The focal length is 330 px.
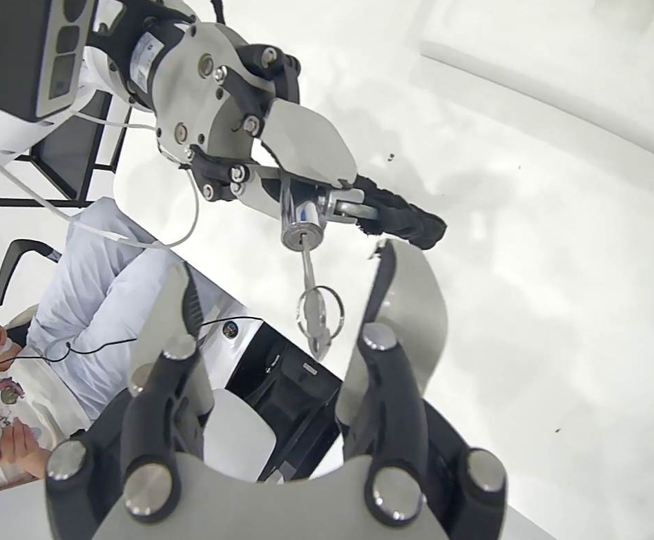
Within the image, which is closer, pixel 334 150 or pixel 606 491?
pixel 334 150

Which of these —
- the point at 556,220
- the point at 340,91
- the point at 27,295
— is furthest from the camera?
the point at 27,295

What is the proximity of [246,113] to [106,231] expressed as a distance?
0.806 m

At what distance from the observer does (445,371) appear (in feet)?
1.399

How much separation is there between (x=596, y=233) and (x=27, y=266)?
2.721 m

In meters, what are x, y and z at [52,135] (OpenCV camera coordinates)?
(-0.928, -0.459, 0.983)

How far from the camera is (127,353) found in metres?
0.730

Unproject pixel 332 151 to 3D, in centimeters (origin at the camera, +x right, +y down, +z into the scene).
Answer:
(0.2, -5.7, 16.0)

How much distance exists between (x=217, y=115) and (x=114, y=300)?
28.83 inches

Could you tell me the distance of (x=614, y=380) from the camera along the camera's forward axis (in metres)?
0.364

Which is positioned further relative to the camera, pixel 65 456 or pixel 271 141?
pixel 271 141

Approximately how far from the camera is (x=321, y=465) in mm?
797

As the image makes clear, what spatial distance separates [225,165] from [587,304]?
389 mm

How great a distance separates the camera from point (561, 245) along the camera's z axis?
36.5 centimetres

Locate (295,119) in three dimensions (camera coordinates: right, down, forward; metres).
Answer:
(-0.015, -0.071, 0.152)

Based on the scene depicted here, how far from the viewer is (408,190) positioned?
41.0 centimetres

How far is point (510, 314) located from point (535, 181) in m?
0.147

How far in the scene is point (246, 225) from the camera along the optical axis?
49.9cm

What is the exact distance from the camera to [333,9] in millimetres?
406

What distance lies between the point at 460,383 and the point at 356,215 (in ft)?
1.118

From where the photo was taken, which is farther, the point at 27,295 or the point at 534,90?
the point at 27,295

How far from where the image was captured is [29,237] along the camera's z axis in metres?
1.862

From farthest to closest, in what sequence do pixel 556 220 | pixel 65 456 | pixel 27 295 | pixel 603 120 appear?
pixel 27 295
pixel 556 220
pixel 603 120
pixel 65 456
